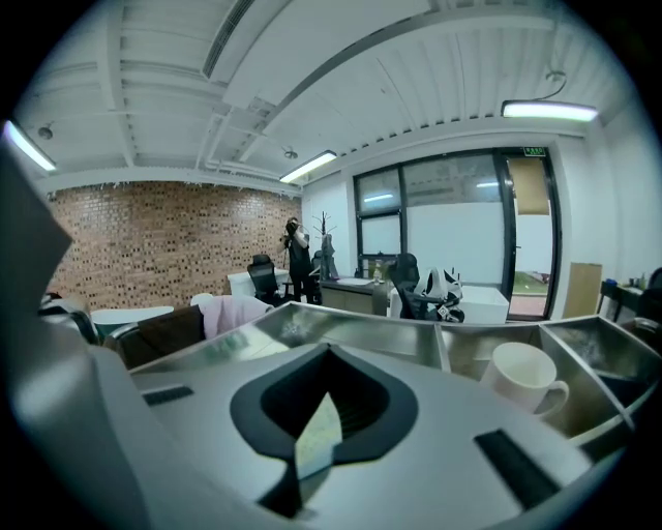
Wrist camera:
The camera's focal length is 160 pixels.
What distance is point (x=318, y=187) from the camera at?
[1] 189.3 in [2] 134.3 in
2
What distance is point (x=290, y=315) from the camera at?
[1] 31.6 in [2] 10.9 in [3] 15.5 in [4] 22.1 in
3
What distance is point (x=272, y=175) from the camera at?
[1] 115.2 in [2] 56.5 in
1
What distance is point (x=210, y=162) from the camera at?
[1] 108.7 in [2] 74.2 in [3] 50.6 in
2
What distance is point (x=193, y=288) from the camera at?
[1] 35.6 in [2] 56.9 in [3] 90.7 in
3
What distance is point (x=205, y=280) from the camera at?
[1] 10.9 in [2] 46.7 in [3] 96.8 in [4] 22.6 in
3
